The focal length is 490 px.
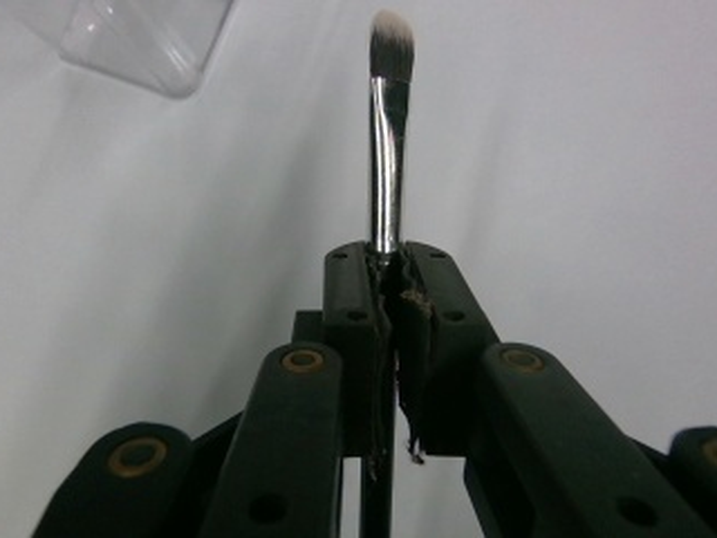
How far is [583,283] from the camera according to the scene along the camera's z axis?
0.165 meters

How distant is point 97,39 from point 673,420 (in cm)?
24.1

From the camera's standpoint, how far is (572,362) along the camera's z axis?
163 millimetres

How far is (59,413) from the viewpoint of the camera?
0.167 m

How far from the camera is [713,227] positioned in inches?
6.50

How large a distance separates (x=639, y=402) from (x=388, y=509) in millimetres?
107

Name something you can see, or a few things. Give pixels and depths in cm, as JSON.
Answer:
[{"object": "brush", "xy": [386, 135], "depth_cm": 9.2}]

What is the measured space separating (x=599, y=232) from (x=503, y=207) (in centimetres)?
3.3

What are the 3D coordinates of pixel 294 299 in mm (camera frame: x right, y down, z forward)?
(-22, 10, 168)

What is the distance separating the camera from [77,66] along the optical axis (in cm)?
18.1

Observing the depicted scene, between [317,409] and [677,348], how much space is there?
0.147 meters

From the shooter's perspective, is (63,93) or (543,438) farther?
(63,93)

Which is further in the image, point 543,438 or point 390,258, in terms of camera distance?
point 390,258

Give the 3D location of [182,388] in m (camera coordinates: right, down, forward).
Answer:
(-0.061, 0.042, 0.166)

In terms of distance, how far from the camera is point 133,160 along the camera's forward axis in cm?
17.6

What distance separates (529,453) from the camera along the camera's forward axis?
5.8 cm

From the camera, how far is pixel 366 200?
17.1 cm

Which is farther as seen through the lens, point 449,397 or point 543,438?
point 449,397
